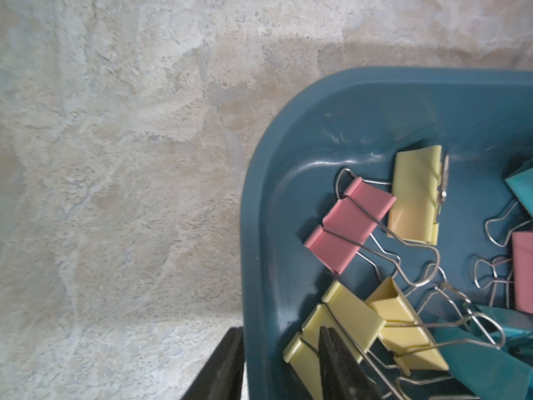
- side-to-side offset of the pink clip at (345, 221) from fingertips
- right by 1.3 inches
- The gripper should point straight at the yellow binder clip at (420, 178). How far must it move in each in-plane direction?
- right by 2.9 inches / up by 1.6 inches
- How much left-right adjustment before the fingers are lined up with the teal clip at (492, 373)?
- right by 4.0 inches
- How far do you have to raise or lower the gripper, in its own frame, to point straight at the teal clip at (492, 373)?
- down by 1.4 inches
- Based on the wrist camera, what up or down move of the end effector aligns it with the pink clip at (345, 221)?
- up by 0.8 inches
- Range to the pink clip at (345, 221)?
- about 5.0 inches
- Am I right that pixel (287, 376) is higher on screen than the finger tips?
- no
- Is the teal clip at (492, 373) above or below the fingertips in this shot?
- below
